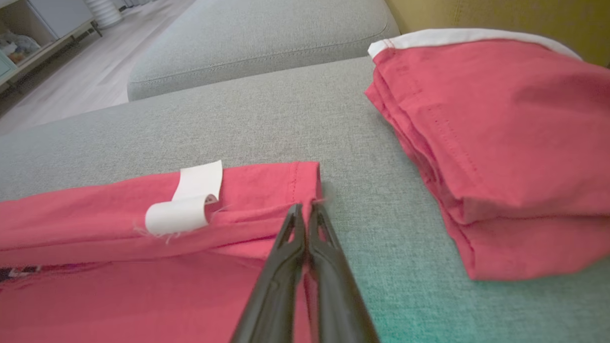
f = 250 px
Is distance camera to the surface at (549, 114) smaller than 30 centimetres? yes
Where along the depth axis is the surface at (161, 148), counting from the camera? No need to be exact. Tell me briefly. Looking through the camera, the surface at (161, 148) is about 21 centimetres away.
Where in the image can you see a curled white tag? If something is missing from the image, reply 'NOT_FOUND'. (184, 207)
